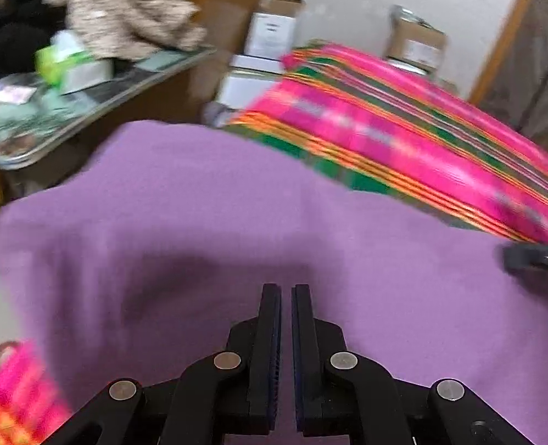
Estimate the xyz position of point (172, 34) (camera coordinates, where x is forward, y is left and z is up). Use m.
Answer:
(0.631, 0.226, 0.404)

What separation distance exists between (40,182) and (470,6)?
5.649 ft

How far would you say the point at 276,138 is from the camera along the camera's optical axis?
272 mm

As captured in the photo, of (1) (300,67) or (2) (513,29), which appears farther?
(2) (513,29)

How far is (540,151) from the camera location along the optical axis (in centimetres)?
53.4

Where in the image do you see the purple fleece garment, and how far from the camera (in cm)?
(292, 246), 13.6 cm

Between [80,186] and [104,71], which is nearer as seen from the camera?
[80,186]

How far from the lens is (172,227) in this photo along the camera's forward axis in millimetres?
124

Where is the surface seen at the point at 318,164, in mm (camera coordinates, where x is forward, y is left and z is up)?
(261, -35, 45)

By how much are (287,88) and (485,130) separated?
1.209 ft

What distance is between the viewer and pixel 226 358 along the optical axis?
0.077 m

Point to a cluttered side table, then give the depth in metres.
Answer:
(34,125), 0.395 metres

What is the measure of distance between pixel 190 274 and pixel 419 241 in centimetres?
10.9

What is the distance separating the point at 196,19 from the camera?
31.12 inches

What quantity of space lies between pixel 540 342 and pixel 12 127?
0.623m

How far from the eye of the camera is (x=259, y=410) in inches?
2.42

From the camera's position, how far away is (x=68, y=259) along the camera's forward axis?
0.099m

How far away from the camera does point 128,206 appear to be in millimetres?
126
